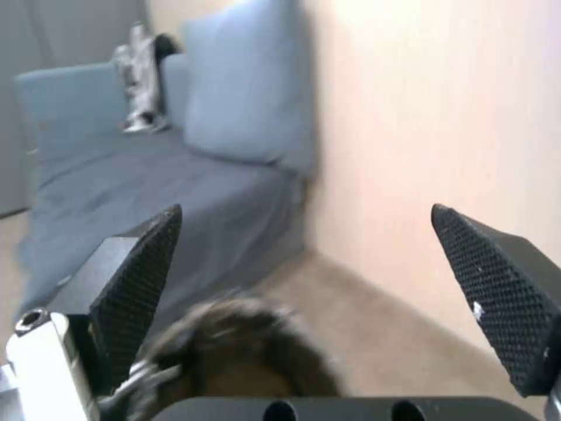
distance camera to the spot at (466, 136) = 590 millimeters
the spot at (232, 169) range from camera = 958 millimeters
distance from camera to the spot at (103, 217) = 760 millimeters
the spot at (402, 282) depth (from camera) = 838 millimeters
